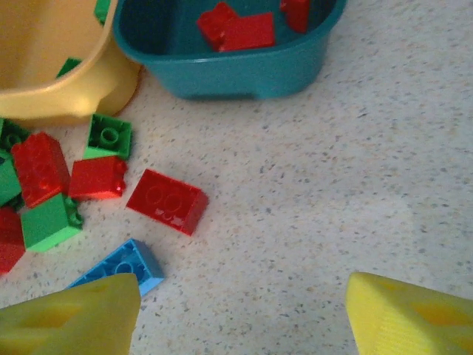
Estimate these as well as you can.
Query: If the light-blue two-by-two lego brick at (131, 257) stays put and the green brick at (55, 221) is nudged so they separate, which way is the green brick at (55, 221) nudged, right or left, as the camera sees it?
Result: left
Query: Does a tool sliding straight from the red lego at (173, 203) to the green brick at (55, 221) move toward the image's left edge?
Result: yes
